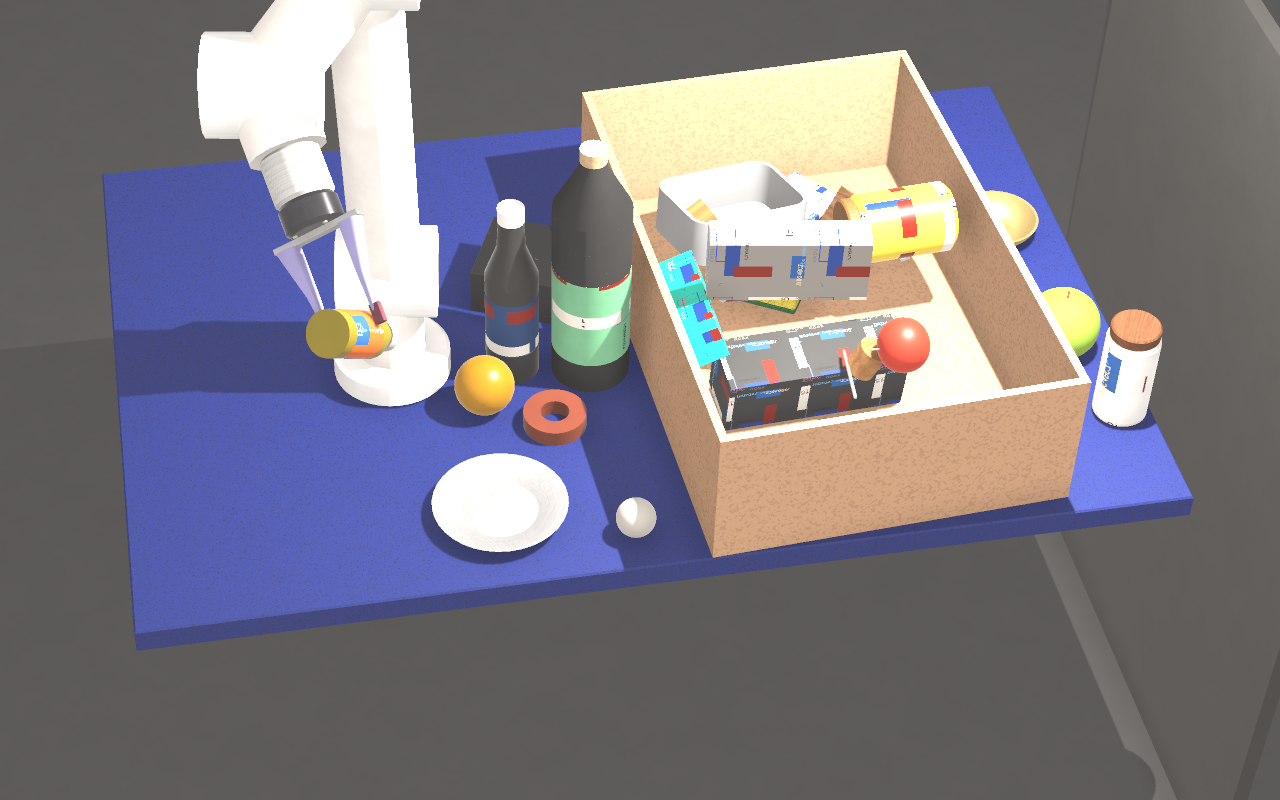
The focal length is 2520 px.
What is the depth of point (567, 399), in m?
2.790
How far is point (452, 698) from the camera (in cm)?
342.1
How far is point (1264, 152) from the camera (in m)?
2.815
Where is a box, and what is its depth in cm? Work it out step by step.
Position in the image: (788, 259)
Edges: (706, 260), (871, 260)
Span in the image = 871 - 706 = 165 px
Physical span ~ 17.9 cm
Distance from the camera = focal length * physical span / span in the image = 2520 * 17.9 / 165 = 273.4 cm
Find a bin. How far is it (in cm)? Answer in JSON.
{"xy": [725, 200], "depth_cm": 301.0}
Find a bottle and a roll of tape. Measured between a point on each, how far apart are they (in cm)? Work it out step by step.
Bottle: pixel (512, 296), depth ~ 274.3 cm
Roll of tape: pixel (554, 428), depth ~ 275.6 cm
Gap across the image ~ 15.1 cm
Depth gap = 275.6 - 274.3 = 1.3 cm
Total distance = sqrt(gap across the image**2 + depth gap**2) = sqrt(15.1**2 + 1.3**2) = 15.2 cm
